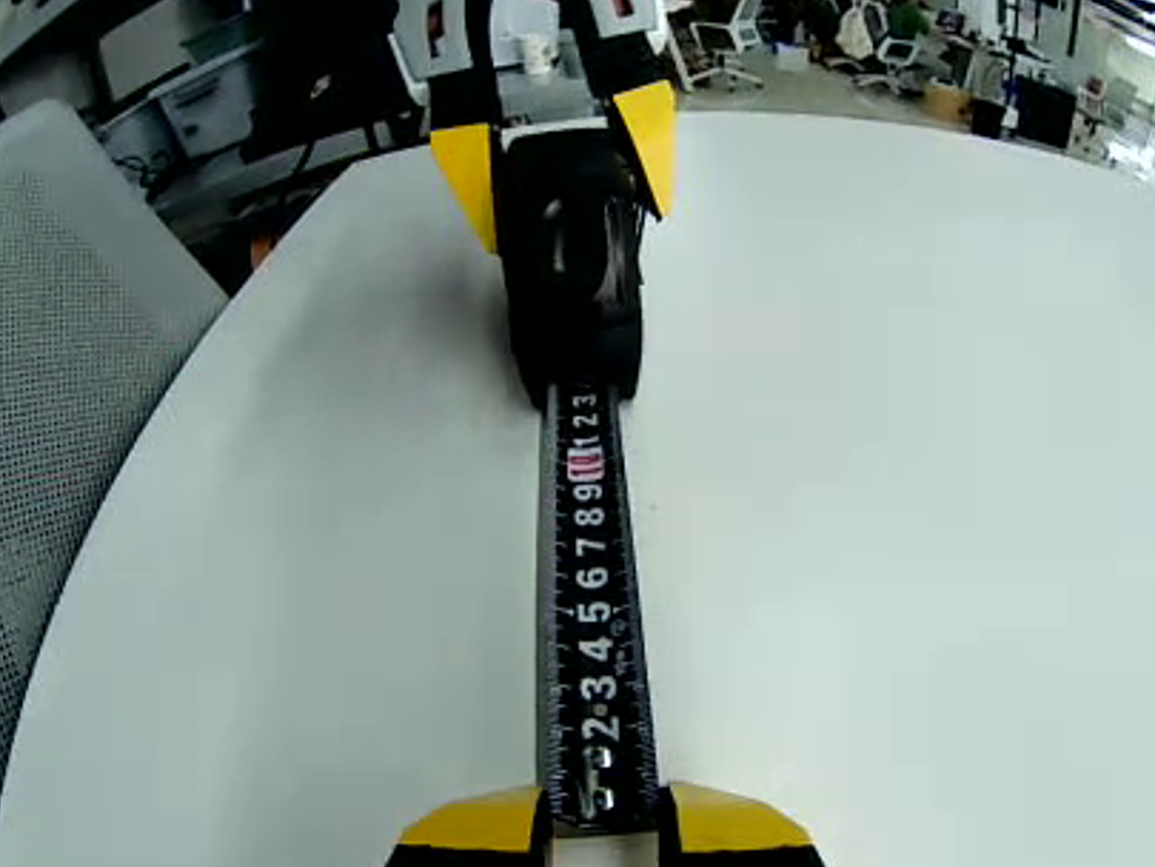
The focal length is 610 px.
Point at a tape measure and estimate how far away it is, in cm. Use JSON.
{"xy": [597, 677], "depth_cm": 13.1}
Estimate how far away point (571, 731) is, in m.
0.12
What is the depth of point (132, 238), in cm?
26.1
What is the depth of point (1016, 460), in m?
0.18
